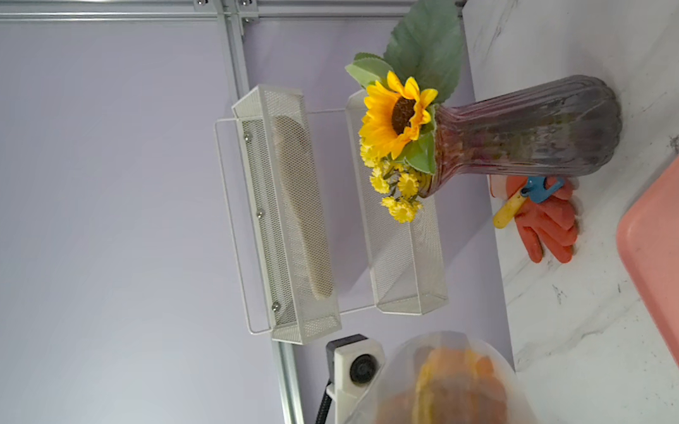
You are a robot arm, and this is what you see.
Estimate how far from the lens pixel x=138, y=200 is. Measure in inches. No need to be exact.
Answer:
29 in
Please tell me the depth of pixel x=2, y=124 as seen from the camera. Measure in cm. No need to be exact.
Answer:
72 cm
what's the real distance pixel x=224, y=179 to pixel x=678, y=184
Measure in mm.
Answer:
622 mm
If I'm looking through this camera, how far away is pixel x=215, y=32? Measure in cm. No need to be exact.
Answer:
75 cm
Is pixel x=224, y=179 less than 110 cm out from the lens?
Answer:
yes
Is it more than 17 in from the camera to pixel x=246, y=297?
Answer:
yes
